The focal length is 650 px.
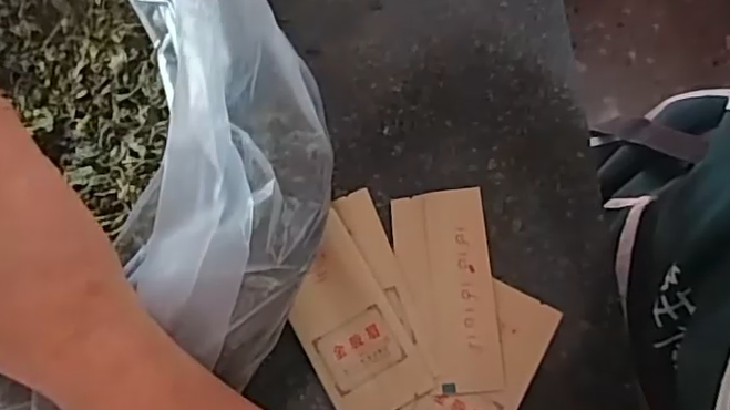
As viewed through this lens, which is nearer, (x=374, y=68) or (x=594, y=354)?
(x=594, y=354)

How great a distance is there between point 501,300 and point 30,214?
0.239m

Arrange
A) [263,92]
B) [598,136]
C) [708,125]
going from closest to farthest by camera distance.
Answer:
[263,92]
[708,125]
[598,136]

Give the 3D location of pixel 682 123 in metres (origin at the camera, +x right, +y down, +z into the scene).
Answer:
(0.227, -0.058, 0.461)

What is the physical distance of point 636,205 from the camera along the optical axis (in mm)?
419

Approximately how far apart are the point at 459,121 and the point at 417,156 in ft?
0.120

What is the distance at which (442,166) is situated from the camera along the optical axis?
0.400m

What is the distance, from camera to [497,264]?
37.7 cm

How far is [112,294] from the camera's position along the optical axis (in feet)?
0.724

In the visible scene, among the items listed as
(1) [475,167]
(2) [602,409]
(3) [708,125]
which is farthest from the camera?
(3) [708,125]

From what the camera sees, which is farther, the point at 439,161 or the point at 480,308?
the point at 439,161

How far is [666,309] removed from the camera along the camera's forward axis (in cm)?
31.1

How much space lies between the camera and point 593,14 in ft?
4.467

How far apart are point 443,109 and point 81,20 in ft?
0.707

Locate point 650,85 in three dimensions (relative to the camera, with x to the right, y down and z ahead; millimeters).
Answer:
(566, -236, 1279)

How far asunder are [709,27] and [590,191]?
1.179 metres

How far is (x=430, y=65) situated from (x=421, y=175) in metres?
0.079

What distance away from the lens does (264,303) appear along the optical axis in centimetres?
27.2

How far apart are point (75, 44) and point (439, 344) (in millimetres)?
245

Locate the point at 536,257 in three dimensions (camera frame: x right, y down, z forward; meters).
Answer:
(0.099, 0.030, 0.378)

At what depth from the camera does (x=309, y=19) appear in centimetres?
44.3

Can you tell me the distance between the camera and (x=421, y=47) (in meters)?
0.430
